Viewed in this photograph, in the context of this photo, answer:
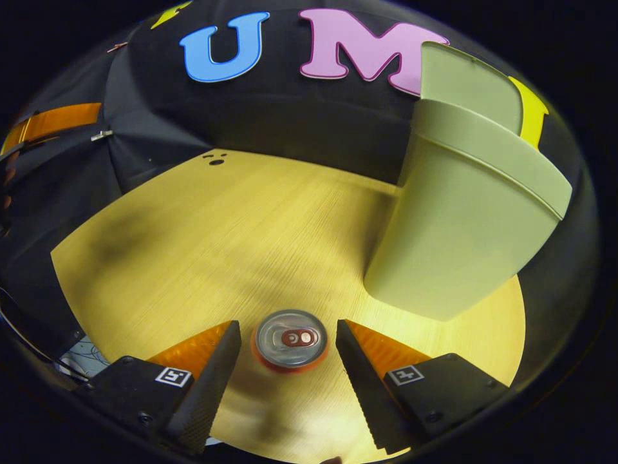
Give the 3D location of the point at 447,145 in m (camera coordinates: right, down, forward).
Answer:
(0.111, -0.077, 0.120)

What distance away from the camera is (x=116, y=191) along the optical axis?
0.53 metres

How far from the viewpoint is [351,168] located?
0.57 metres

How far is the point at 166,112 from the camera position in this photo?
0.52 metres

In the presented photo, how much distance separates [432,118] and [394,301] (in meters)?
0.25

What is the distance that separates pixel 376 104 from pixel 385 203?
278 millimetres

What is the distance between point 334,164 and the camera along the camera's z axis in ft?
1.92

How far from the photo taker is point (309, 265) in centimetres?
30.6

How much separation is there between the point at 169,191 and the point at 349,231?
0.47 m

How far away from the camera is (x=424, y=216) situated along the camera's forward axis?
170mm

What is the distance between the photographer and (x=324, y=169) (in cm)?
58.8

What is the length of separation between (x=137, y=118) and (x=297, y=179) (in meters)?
0.73

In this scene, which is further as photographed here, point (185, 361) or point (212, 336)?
point (212, 336)

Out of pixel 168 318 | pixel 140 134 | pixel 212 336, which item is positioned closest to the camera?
pixel 212 336

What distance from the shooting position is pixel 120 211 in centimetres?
37.1

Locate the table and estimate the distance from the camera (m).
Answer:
(196, 245), 0.315 m

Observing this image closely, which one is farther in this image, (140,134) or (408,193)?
(140,134)

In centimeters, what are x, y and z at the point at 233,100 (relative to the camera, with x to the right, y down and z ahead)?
(-21.3, -45.7, 47.0)
